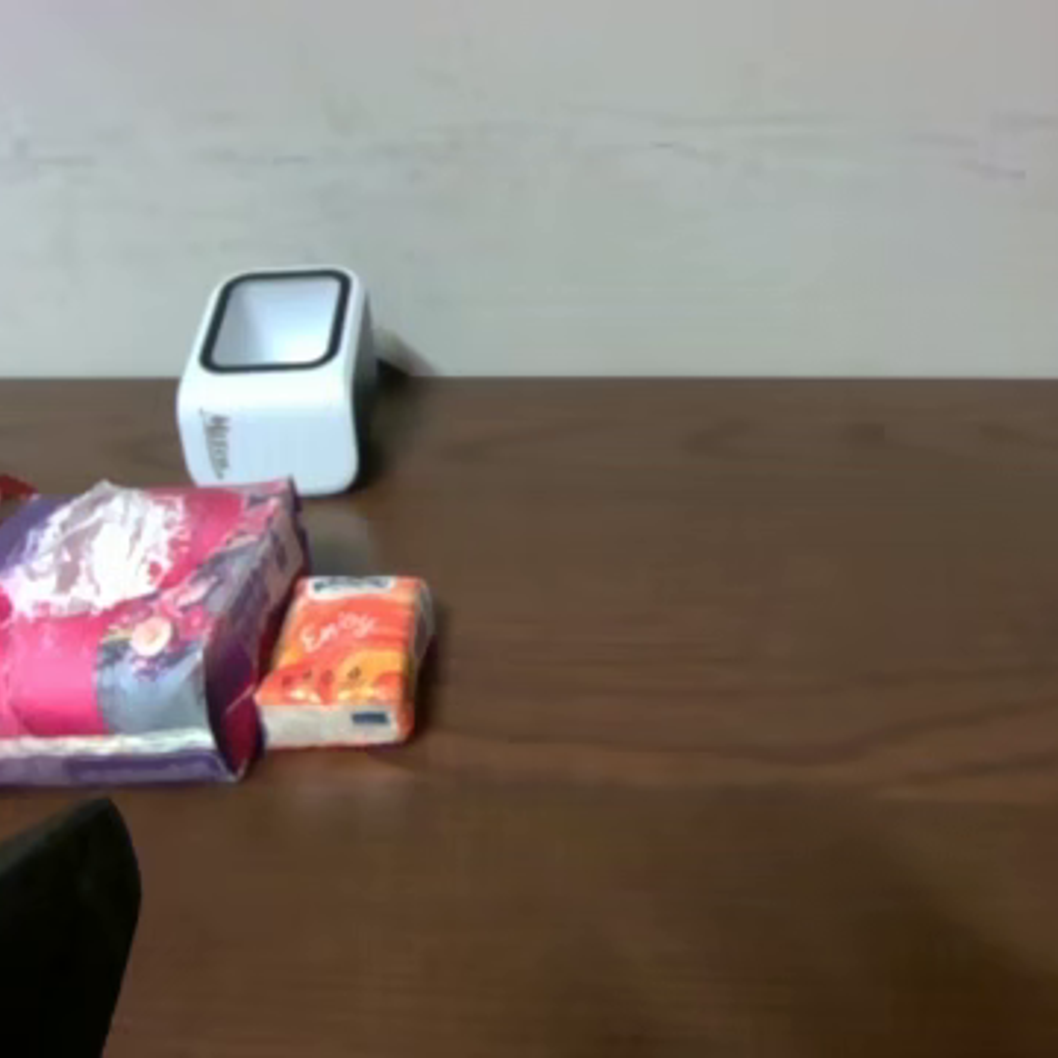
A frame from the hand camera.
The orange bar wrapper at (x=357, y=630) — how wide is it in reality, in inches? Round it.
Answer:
2 inches.
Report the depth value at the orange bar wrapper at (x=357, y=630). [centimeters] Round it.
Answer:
34 centimeters.
